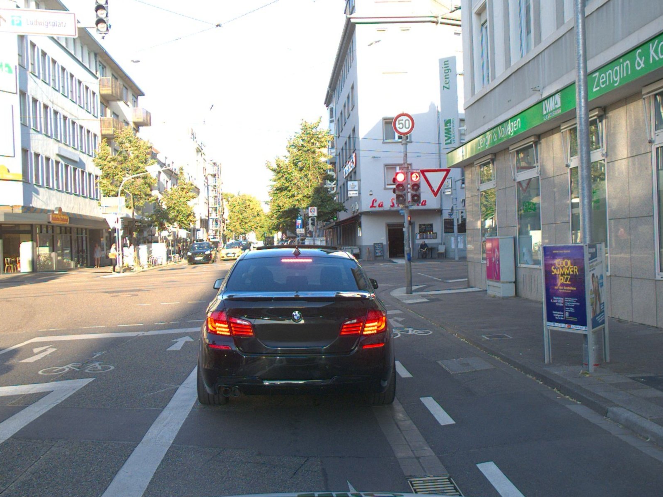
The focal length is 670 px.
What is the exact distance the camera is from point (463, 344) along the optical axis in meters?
9.53

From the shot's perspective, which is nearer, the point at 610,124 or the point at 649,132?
the point at 649,132

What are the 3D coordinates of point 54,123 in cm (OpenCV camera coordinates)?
(-1740, -749, 4149)

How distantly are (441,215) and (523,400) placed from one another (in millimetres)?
41691

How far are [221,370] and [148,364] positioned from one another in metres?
3.53

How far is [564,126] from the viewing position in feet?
40.4

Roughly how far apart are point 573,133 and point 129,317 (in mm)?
9385

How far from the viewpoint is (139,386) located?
23.8ft

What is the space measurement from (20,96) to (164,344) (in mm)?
30892

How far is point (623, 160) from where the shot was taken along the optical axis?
10.5 meters

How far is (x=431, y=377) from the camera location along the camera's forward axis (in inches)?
297

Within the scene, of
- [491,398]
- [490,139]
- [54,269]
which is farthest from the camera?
[54,269]

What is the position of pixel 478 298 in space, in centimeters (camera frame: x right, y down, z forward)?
(337, 109, 1540)

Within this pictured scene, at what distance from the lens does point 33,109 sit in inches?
1521

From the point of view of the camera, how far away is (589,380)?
6484 mm

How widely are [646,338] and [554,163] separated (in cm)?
500

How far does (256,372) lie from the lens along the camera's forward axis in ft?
17.9

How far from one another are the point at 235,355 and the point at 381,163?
42.2 meters

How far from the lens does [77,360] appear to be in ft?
29.6

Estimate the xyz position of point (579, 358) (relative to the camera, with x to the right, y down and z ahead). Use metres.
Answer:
(2.79, 1.18, 7.59)

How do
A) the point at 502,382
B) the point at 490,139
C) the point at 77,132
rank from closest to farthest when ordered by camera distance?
the point at 502,382 → the point at 490,139 → the point at 77,132

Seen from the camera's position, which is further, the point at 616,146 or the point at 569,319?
the point at 616,146

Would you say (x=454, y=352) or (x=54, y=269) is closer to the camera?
(x=454, y=352)
